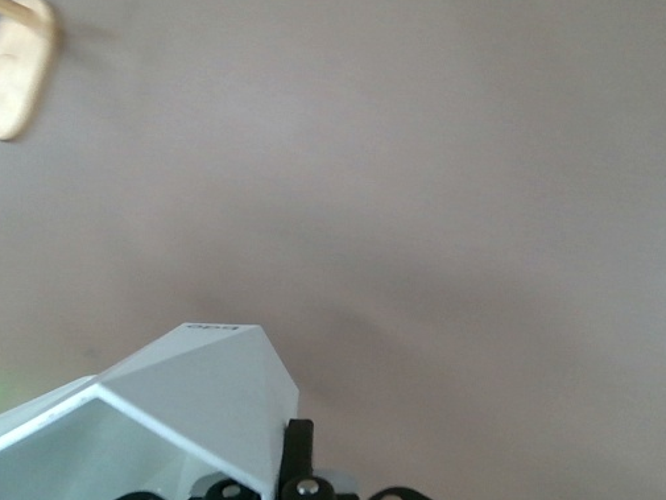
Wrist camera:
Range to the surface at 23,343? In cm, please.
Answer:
The estimated depth of the surface at 23,343 from the camera is 72.2 centimetres.
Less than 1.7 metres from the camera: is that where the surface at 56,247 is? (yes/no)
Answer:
Yes.
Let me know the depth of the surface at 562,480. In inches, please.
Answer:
The surface at 562,480 appears at a camera distance of 15.7 inches.
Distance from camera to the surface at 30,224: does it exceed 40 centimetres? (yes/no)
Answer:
Yes.
